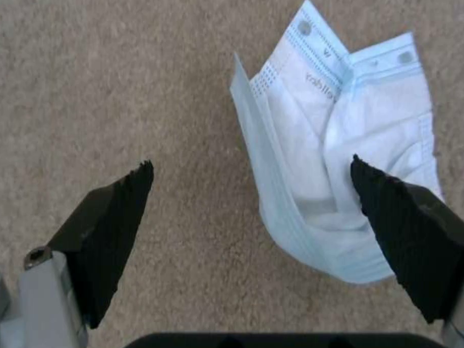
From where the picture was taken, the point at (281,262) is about 142 millimeters away.
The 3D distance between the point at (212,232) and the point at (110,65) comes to 99 millimeters.
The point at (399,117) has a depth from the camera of 134 millimeters.
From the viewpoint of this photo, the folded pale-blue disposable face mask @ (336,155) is 130 millimeters away.
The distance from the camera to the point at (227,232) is 145 millimeters.
